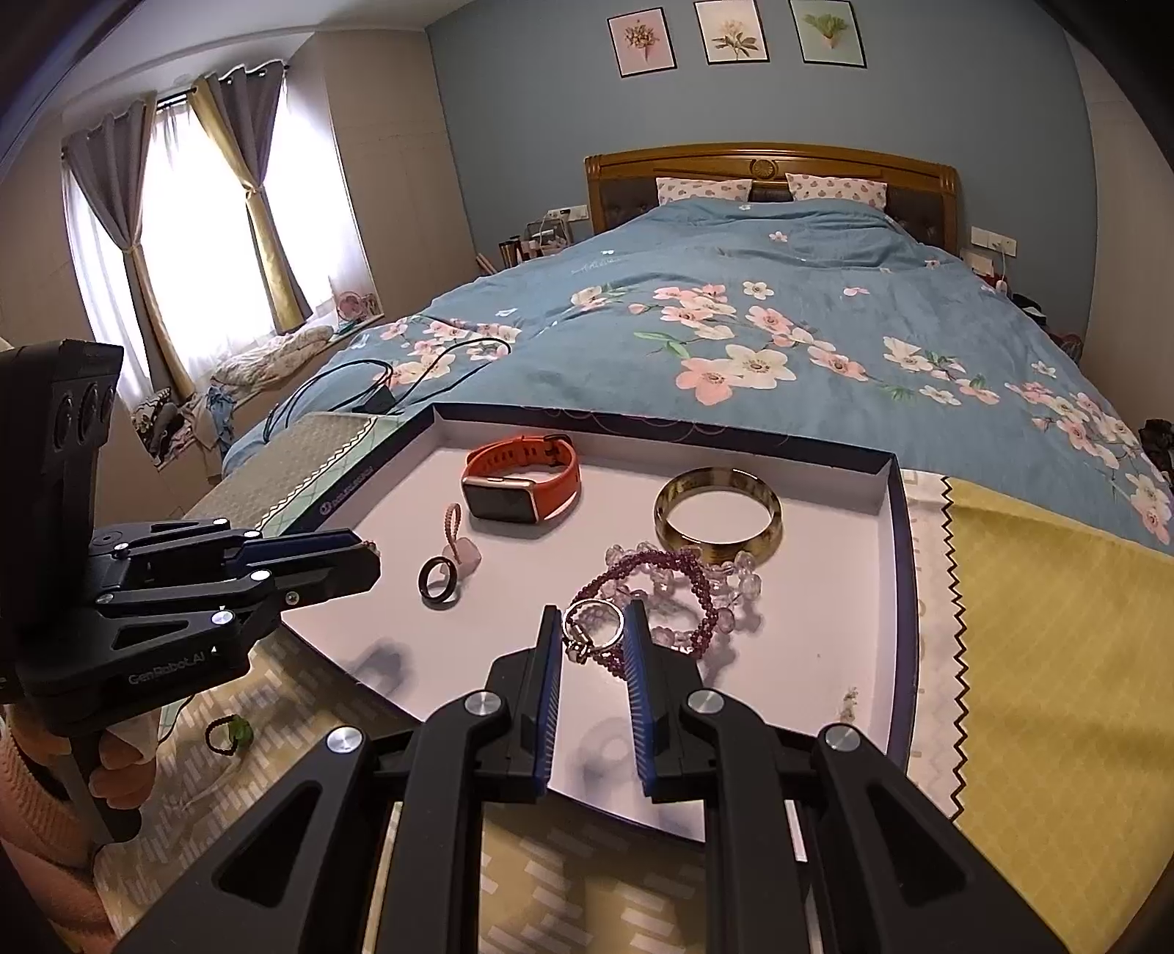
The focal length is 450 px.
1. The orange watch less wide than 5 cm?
No
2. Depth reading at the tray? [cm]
Approximately 14.9 cm
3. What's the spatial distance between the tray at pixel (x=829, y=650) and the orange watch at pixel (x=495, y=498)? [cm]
Approximately 17.0 cm
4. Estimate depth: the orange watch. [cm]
Approximately 22.6 cm
